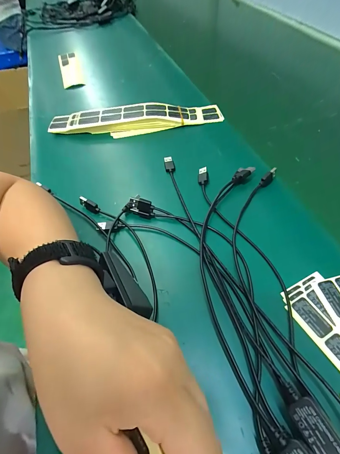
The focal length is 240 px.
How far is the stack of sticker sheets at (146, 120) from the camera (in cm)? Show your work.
Edges: (47, 131), (219, 109)
Real span ≈ 31.5 cm
Apparent span = √((219 - 47)² + (131 - 109)²) = 173 px
Depth = focal length · real span / apparent span = 240 · 31.5 / 173 = 43.7 cm
